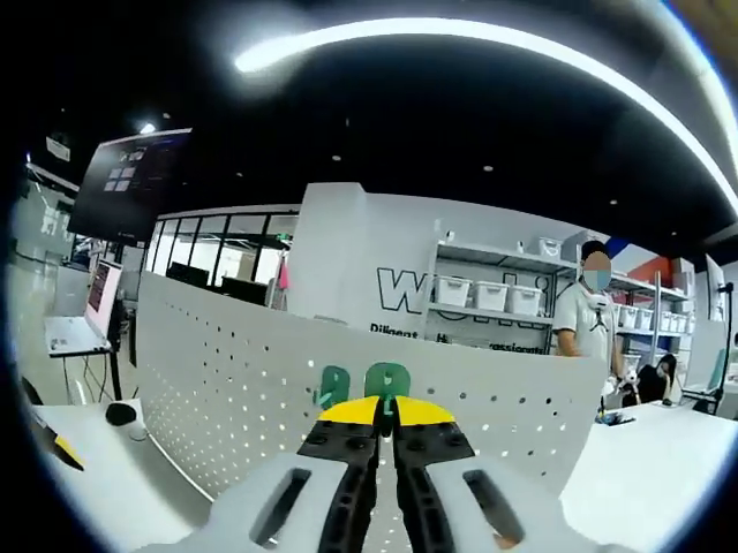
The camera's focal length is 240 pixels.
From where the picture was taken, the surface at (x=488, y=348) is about 2.36 m away.
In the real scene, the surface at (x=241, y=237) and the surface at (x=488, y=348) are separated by 4.20 m, point to point.
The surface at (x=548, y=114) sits 1.30 m from the camera.
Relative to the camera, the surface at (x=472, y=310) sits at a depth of 2.00 m.
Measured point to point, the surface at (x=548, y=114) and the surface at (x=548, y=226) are 1.53 m apart.
